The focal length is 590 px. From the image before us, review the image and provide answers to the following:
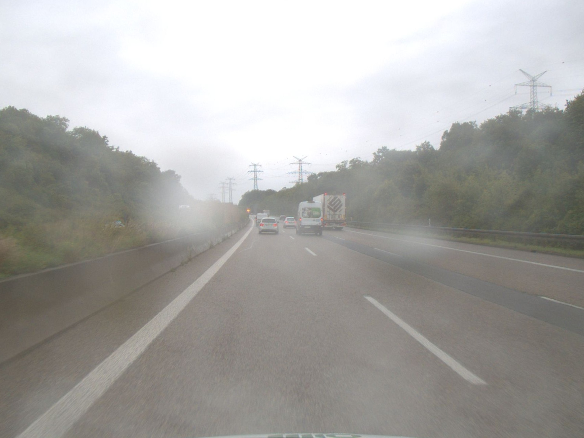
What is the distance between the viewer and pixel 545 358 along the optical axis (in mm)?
6565

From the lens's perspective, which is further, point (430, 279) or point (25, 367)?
point (430, 279)

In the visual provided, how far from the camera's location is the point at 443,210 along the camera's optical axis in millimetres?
55605

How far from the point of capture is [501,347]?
23.4ft

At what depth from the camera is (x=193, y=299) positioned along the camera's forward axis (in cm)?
1099

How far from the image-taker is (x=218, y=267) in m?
17.7

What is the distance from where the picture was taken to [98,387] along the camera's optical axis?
5.26 meters

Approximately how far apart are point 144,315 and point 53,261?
5.56ft

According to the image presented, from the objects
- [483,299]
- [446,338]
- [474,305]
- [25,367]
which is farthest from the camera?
[483,299]

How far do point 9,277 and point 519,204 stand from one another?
127ft

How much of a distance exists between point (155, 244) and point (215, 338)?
780 centimetres

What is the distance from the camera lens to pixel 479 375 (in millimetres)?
5783

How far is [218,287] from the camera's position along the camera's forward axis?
12.6 m

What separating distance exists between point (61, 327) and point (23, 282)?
909 mm

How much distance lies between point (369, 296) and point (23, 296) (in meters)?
6.54

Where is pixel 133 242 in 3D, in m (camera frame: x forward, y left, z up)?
(12.93, 3.50, -0.49)

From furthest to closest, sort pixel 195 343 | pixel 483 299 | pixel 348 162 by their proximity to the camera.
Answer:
pixel 348 162
pixel 483 299
pixel 195 343

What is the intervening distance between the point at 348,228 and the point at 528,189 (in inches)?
1128

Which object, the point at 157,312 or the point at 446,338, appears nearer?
the point at 446,338

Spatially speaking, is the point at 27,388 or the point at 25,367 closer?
the point at 27,388

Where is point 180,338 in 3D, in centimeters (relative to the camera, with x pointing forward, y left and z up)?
(732, 139, -142)

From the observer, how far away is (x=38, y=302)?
713 centimetres

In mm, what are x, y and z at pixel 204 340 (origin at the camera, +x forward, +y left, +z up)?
(7287, 1079, -1433)
